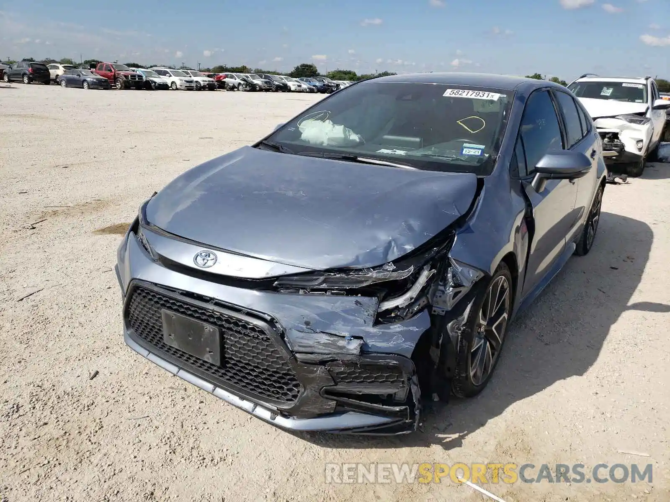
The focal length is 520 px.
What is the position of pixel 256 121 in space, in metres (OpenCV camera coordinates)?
(-2.46, -4.07, 16.25)

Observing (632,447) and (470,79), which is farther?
(470,79)

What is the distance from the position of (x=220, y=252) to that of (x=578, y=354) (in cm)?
237

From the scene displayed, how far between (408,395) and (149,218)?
1580mm

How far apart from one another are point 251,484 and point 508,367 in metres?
1.69

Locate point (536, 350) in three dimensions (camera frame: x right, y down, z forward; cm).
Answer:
(128, 63, 329)

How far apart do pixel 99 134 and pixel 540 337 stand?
1085cm

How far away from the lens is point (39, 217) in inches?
214

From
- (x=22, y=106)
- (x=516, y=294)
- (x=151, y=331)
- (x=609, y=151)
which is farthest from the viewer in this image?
(x=22, y=106)

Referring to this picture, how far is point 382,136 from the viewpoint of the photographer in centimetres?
338

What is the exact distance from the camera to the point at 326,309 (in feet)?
6.87

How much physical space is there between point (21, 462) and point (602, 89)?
36.7 feet

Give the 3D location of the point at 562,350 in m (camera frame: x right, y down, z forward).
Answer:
(1.45, 0.64, 3.31)

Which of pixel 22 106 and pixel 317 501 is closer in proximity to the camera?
pixel 317 501

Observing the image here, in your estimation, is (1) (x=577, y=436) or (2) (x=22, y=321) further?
(2) (x=22, y=321)

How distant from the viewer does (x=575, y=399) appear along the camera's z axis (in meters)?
2.80

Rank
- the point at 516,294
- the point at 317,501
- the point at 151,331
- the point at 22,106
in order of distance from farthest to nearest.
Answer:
1. the point at 22,106
2. the point at 516,294
3. the point at 151,331
4. the point at 317,501

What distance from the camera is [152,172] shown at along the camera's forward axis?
786cm

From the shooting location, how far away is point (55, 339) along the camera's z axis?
10.4ft

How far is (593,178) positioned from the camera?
4.62 metres

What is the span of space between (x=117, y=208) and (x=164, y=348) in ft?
12.9

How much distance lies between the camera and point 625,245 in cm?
553

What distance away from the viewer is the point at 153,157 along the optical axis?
359 inches
